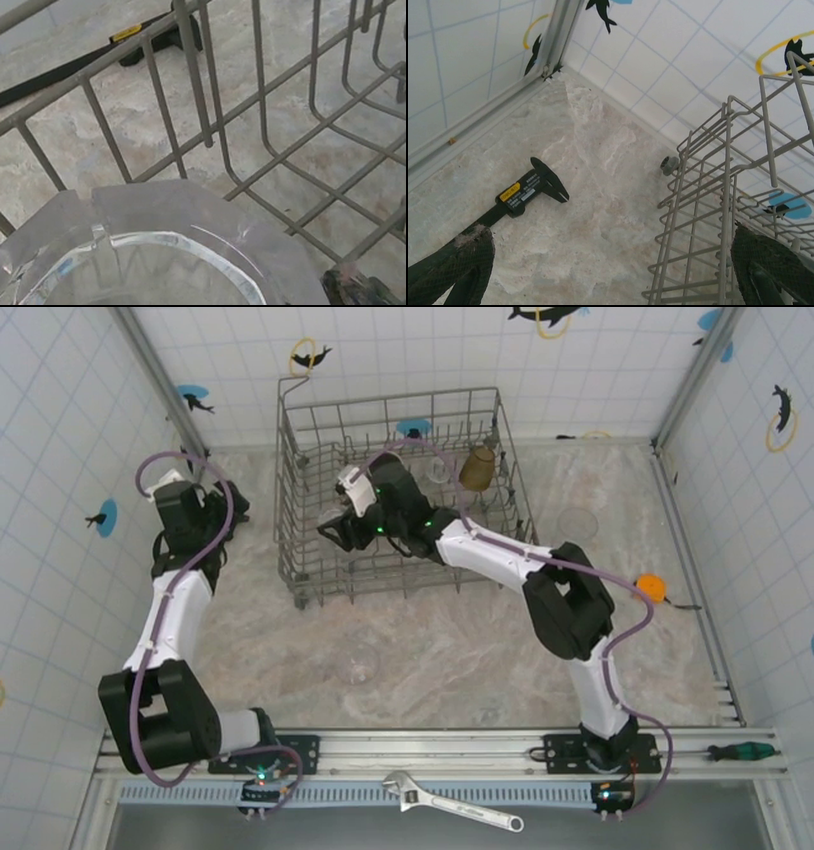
is the camera less than 30 in away from the point at (10, 70)
yes
Which lies at a shorter distance from the camera: the point at (386, 115) or the point at (27, 27)?
point at (386, 115)
Depth reading at the point at (320, 231)? [inches] No need to be exact. Leave out the unit.
12
Depth reading at the point at (380, 262)? [inches] No need to be exact. Leave out the unit.
11
How far away does the point at (110, 178) sit from the point where this was shot? [inches] No need to be exact. Leave out the unit.
14
How far away from the viewer does the point at (392, 101) sit? [inches] No need to be exact. Leave out the unit.
14
Estimate the true distance between the point at (380, 262) and the point at (386, 115). [inches] No need to be exact. Leave out the unit.
4
